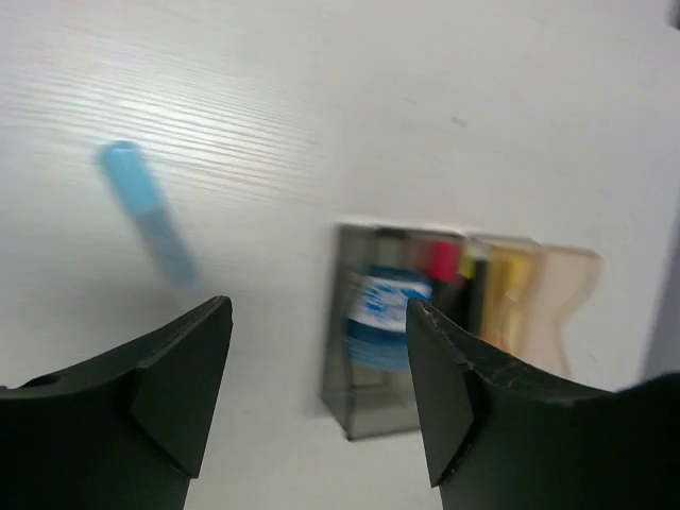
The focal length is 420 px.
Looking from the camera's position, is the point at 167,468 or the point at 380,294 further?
the point at 380,294

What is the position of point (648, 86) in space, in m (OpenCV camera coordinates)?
(0.363, -0.198, 0.473)

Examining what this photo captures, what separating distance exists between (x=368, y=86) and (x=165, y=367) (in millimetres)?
297

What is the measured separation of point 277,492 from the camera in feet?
1.189

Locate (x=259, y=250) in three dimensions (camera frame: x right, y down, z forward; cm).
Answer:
(-5.5, -0.7, 31.9)

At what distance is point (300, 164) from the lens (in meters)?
0.321

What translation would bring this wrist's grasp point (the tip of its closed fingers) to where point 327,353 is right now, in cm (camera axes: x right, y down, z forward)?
(0.2, 6.4, 21.0)

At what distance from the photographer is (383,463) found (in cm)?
40.5

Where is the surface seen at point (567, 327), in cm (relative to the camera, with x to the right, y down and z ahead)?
(27.7, 8.1, 48.6)

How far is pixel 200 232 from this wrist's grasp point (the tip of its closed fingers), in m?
0.178

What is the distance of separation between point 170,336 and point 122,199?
0.650 feet

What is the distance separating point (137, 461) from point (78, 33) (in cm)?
27.1

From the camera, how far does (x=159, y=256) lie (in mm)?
284

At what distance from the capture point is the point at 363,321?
0.304 metres

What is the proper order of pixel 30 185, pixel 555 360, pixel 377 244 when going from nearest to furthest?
1. pixel 30 185
2. pixel 377 244
3. pixel 555 360

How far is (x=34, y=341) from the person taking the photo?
268 mm

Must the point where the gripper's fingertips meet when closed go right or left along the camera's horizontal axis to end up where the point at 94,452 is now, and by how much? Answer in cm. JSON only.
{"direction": "left", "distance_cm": 3.3}

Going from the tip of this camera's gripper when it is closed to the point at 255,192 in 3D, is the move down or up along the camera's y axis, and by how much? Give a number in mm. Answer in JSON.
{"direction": "up", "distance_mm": 66}

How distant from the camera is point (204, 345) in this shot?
0.120m

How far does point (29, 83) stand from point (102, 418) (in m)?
0.261

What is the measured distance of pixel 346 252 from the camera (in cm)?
35.0

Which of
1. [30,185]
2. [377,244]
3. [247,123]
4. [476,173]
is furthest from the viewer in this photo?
[476,173]

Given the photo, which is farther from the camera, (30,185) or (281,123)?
(281,123)

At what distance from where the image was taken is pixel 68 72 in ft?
0.823

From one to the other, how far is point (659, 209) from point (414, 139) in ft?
1.250

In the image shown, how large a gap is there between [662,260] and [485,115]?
361mm

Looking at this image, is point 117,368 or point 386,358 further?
point 386,358
